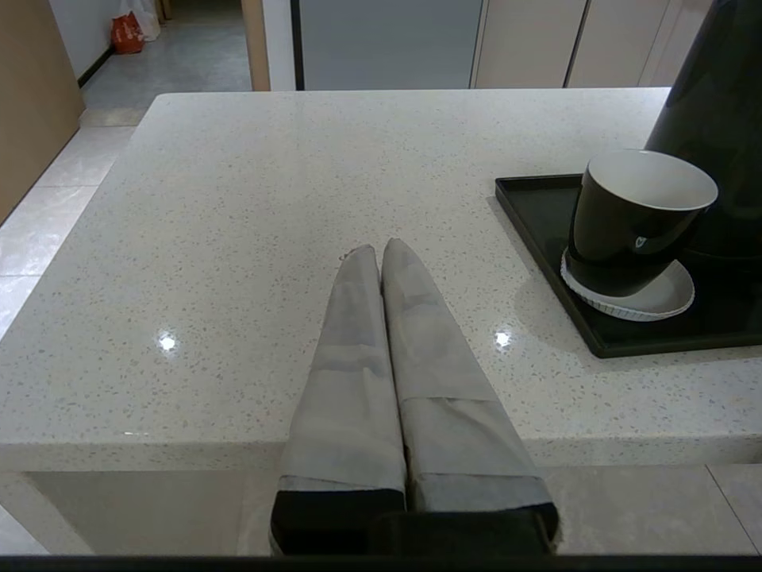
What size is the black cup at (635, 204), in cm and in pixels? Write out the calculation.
Physical size: about 12.0 cm
Edges: (584, 285), (668, 155)
Size in the image = sqrt((668 - 584)^2 + (285 - 155)^2) = 155 px
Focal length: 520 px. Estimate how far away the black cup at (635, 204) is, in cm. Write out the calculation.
Distance = focal length * physical size / size in the image = 520 * 12.0 / 155 = 40.3 cm
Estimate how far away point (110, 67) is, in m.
3.317
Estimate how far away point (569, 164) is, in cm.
60.7
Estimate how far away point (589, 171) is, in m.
0.393
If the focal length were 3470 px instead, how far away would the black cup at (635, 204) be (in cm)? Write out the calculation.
Distance = focal length * physical size / size in the image = 3470 * 12.0 / 155 = 268.6 cm
